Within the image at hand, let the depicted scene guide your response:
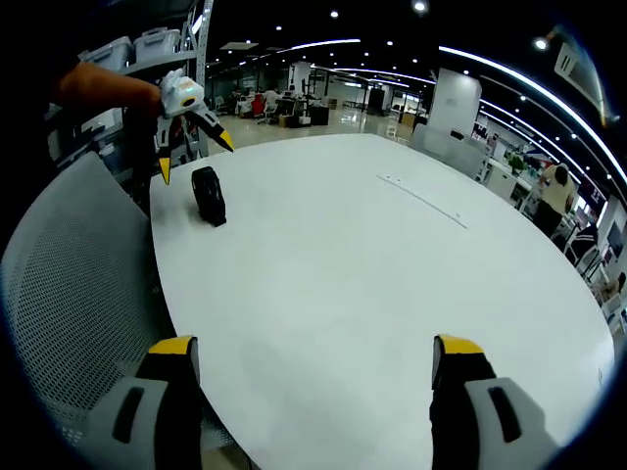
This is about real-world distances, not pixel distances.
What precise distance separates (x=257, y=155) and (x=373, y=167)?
0.384 metres

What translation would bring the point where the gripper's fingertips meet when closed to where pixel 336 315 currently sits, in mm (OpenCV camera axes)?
(18, 25, 107)

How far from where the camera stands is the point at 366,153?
749 mm

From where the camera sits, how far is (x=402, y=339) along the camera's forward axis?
21.1 cm

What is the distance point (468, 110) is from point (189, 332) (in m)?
6.099

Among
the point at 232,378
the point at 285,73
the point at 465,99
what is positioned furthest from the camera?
the point at 285,73

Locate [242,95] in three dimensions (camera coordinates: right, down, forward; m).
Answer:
(-2.176, -4.261, 4.625)

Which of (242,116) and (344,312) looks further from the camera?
(242,116)

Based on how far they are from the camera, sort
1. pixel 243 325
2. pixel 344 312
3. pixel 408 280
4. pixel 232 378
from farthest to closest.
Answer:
1. pixel 408 280
2. pixel 344 312
3. pixel 243 325
4. pixel 232 378

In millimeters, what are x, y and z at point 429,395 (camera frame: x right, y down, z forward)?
(123, 168, 155)

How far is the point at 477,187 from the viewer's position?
0.707 m

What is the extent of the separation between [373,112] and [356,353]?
6.587 metres

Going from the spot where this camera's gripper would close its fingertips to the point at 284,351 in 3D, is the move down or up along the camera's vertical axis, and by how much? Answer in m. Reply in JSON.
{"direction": "down", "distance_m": 0.052}

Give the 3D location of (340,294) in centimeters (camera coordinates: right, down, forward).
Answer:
(2.9, 6.7, 25.7)

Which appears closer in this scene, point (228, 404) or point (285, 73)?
point (228, 404)

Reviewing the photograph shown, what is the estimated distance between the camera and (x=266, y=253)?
0.298 metres

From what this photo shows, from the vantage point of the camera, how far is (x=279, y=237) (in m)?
0.327

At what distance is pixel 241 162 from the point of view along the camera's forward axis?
0.566m

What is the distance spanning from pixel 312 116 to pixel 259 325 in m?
5.142

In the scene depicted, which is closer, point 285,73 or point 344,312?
point 344,312

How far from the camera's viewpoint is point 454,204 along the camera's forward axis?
51.2 centimetres

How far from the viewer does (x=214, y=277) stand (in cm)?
25.3

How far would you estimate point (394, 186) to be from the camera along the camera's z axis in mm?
529

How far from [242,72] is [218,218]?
704.3cm

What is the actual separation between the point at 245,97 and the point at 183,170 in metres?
5.650

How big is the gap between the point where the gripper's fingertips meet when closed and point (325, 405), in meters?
0.098

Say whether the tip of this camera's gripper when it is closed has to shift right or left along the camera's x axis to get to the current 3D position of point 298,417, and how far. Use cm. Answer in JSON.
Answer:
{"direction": "left", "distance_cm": 2.2}
